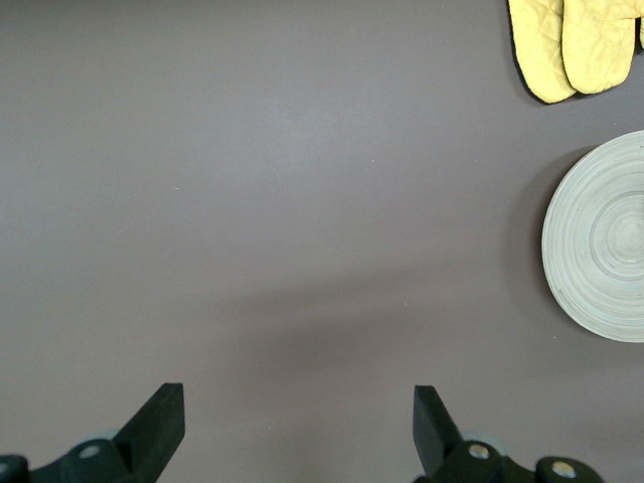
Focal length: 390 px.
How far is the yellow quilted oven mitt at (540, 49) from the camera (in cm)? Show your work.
Real size ≈ 5.9 cm
Opposite edges: (516, 53), (561, 47)
Apparent size = √((561 − 516)² + (53 − 47)²) = 45 px
Distance = focal length × real size / apparent size = 390 × 5.9 / 45 = 51.1 cm
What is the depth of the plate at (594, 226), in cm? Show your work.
Real size ≈ 26.0 cm
Opposite edges: (592, 151), (592, 331)
Apparent size = 331 − 151 = 180 px
Distance = focal length × real size / apparent size = 390 × 26.0 / 180 = 56.3 cm
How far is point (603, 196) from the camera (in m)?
0.55
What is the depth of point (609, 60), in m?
0.52
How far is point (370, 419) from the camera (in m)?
0.60
